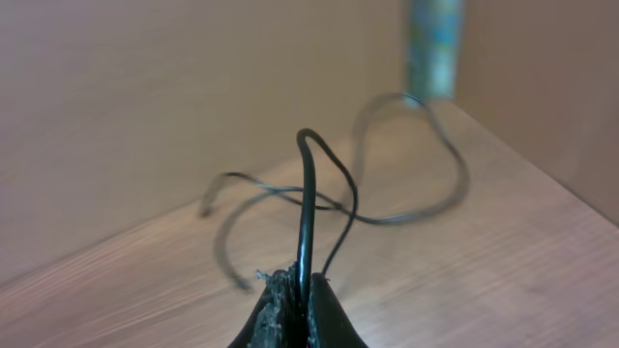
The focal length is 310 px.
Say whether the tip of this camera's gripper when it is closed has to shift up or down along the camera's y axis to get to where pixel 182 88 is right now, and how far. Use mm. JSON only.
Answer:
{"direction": "up", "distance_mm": 137}

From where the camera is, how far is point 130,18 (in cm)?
31.8

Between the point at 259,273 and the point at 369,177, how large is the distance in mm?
199

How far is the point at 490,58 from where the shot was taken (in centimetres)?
40.4

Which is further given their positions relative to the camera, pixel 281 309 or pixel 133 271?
pixel 133 271

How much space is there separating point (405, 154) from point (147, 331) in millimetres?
413

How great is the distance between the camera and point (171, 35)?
33.9 centimetres

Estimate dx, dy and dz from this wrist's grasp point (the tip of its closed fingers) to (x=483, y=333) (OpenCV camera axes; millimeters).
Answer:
(166, 118, 198)

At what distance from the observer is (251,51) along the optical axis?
1.239 feet

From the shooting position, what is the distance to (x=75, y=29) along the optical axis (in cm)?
31.0

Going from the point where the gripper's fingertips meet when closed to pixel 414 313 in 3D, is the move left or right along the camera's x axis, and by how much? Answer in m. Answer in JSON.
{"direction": "right", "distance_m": 0.110}

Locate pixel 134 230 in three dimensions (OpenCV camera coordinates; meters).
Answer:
(-0.269, 0.091, 0.489)

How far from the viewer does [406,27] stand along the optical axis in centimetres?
42.1

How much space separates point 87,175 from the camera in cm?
41.0

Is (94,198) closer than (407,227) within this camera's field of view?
No

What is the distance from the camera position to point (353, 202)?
428 millimetres

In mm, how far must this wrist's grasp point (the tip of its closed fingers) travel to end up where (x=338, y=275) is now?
286

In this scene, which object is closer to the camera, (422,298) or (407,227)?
(422,298)

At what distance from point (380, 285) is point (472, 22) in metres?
0.354

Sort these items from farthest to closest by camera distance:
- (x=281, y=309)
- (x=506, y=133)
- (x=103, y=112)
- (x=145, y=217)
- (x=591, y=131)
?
(x=145, y=217)
(x=506, y=133)
(x=103, y=112)
(x=591, y=131)
(x=281, y=309)

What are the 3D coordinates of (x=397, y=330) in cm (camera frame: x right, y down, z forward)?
(9.1, 15.8, 31.3)

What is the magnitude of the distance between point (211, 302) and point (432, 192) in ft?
1.020

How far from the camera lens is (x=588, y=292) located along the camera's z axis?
29.5 cm

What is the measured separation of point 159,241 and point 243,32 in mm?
321

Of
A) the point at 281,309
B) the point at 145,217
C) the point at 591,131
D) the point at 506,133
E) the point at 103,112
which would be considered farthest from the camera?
the point at 145,217

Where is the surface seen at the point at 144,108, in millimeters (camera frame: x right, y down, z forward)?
(-197, -77, 380)

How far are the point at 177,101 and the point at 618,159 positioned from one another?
48.2 centimetres
